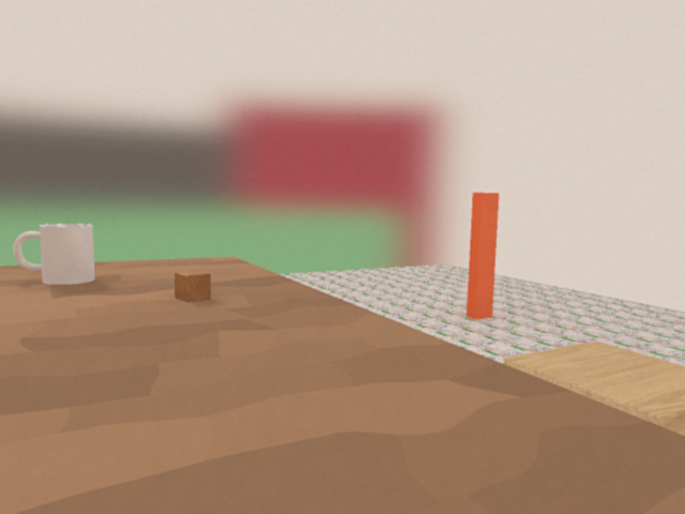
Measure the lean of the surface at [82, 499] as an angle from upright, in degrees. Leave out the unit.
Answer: 90
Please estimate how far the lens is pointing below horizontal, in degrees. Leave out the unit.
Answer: 7
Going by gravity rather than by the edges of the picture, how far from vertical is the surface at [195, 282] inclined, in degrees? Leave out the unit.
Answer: 0
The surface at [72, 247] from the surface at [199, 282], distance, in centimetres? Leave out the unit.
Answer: 22.7
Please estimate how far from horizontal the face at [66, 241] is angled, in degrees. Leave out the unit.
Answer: 90
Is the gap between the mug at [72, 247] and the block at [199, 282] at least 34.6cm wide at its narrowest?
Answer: no
